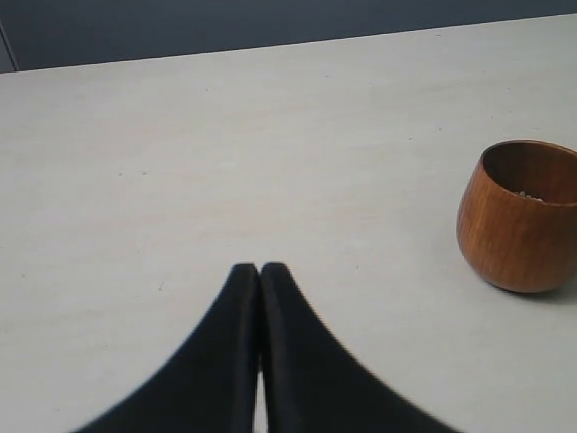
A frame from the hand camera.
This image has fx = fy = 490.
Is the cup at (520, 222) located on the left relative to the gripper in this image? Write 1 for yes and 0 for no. 0
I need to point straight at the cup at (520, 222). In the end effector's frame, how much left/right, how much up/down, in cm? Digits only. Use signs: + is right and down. (14.5, 5.2)
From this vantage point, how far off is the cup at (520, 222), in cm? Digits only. 27.5
